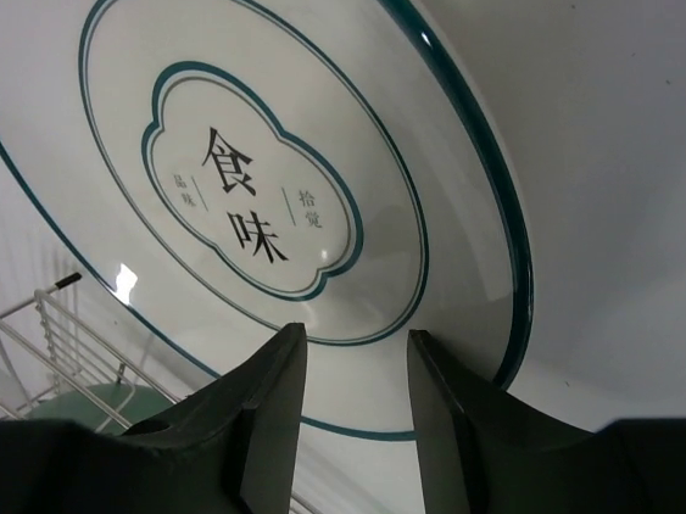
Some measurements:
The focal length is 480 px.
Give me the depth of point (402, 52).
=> 9.6 centimeters
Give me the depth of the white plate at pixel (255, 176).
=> 14.7 centimeters
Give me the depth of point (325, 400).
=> 20.2 centimeters
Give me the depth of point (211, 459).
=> 5.6 centimeters
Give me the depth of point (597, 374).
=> 13.3 centimeters
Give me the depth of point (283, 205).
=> 14.9 centimeters
